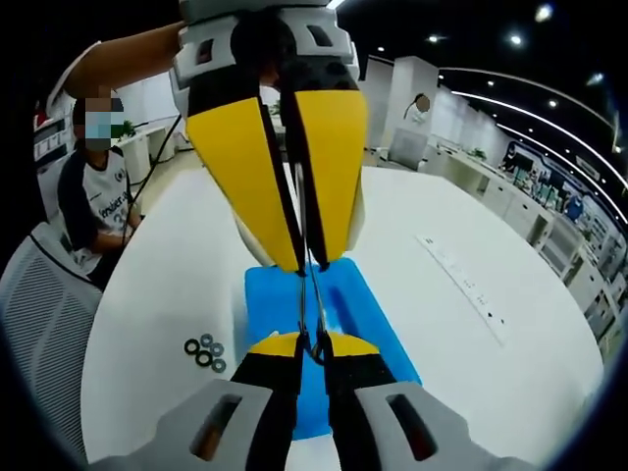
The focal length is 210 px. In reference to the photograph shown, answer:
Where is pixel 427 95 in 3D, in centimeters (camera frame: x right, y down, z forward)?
(224.7, -291.1, 297.4)

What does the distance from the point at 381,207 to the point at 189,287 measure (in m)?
0.434

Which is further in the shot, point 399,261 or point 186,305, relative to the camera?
point 399,261

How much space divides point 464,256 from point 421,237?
0.359 feet

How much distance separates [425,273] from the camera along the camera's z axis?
1.006 ft

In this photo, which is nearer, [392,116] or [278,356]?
[278,356]

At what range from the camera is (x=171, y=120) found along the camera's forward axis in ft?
9.126

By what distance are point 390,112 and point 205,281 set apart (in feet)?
14.599

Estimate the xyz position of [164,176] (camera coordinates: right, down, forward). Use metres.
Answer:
(-2.252, -0.950, 2.374)

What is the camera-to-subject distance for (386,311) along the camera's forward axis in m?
0.242

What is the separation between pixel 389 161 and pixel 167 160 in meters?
3.841

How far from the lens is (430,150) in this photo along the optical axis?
259.5cm

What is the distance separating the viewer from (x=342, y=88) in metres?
0.048

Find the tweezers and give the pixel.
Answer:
[302, 285]

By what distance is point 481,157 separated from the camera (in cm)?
369.3

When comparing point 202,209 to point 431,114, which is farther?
point 431,114

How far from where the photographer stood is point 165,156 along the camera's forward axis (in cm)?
287.1

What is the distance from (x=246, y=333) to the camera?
0.198 metres
